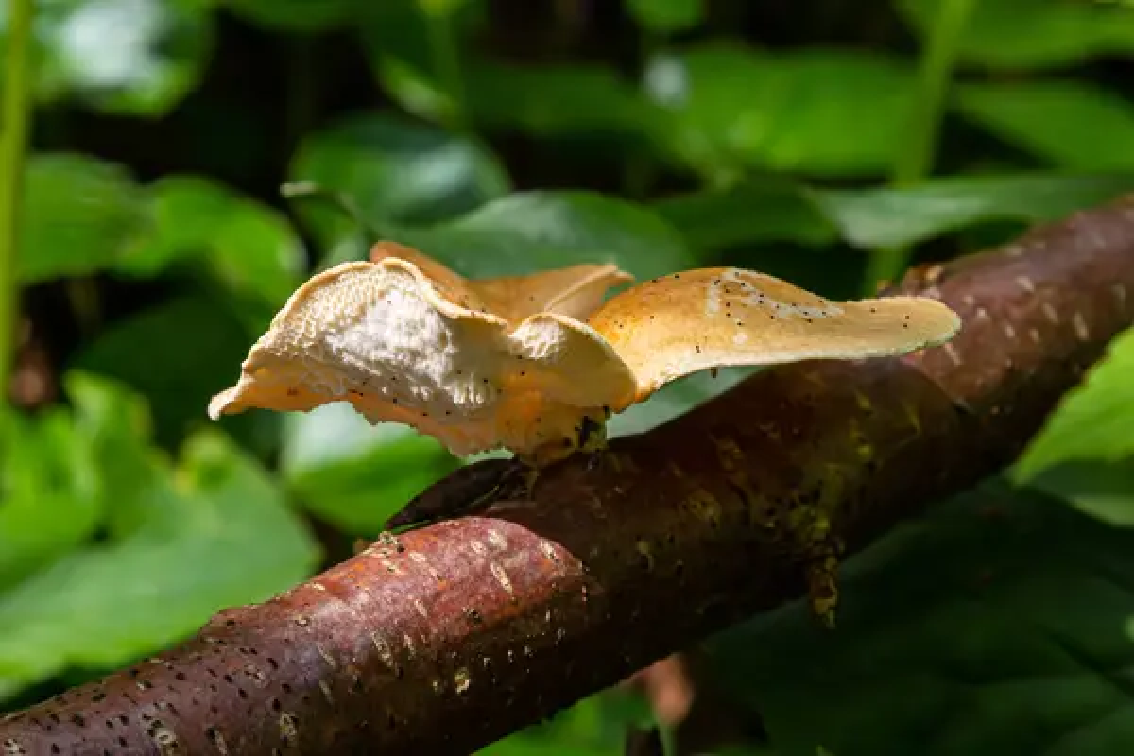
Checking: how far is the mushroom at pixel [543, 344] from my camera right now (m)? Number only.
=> 0.189
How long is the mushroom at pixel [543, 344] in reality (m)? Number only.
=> 0.073
